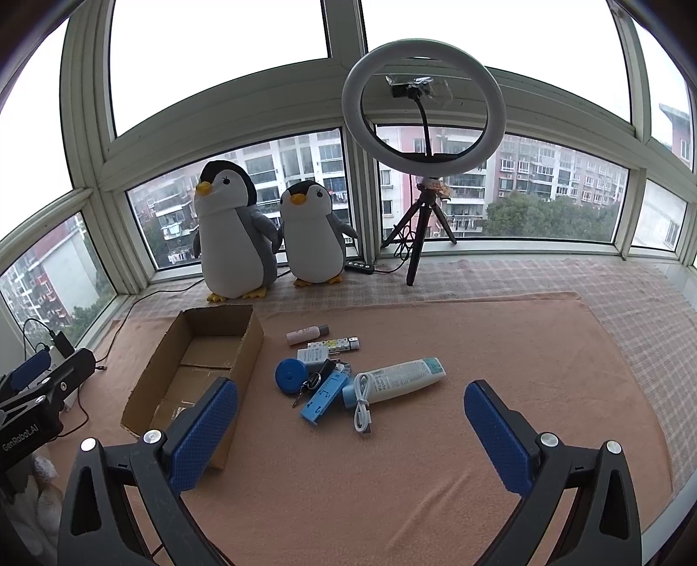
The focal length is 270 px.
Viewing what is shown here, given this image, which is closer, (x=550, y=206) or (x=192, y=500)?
(x=192, y=500)

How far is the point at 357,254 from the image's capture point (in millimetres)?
632

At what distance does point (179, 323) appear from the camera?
16.78 inches

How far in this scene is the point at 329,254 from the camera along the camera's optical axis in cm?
53.2

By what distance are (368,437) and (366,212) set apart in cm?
43.1

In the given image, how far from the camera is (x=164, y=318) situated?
532 mm

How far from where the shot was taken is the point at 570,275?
0.511 m

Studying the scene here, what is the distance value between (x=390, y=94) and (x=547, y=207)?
20.54 inches

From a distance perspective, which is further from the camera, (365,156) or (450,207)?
(450,207)

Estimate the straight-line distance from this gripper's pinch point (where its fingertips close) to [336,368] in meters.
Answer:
0.248

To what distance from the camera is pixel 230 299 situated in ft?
1.861

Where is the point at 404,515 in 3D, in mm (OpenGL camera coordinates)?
(58, -227, -216)

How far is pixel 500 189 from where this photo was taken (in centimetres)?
55.1

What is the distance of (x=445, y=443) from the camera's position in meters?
0.278

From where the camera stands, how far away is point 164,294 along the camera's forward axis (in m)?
0.629

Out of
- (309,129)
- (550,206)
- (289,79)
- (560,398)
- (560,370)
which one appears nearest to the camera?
(560,398)

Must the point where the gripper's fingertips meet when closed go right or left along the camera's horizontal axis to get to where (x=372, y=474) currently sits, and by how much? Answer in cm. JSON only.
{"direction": "right", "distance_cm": 2.4}

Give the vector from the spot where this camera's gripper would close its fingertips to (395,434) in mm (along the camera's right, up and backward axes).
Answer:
(55, -126, -169)

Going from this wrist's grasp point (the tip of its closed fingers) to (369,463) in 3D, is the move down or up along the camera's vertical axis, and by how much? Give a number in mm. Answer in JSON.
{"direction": "down", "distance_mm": 151}

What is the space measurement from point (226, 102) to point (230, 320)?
16.81 inches

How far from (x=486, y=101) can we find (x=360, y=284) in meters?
0.427

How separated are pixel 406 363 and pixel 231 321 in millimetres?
305

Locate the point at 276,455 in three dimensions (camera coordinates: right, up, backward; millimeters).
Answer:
(-92, -190, -287)

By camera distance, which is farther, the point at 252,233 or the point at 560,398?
the point at 252,233

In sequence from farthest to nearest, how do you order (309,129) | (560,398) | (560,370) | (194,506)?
(309,129), (560,370), (560,398), (194,506)

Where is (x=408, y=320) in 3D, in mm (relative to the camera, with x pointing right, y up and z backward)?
(100, -31, -456)

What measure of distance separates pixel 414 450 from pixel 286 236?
1.451ft
